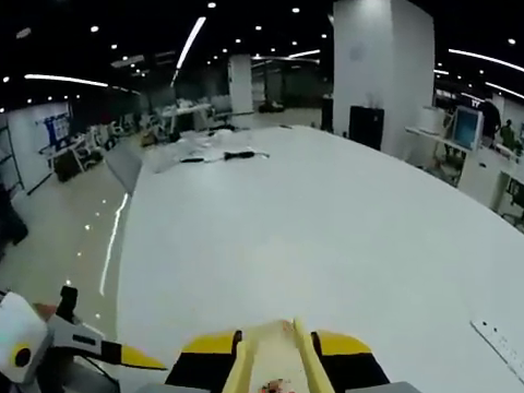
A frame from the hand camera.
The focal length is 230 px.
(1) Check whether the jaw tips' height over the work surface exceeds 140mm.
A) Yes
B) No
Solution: A)
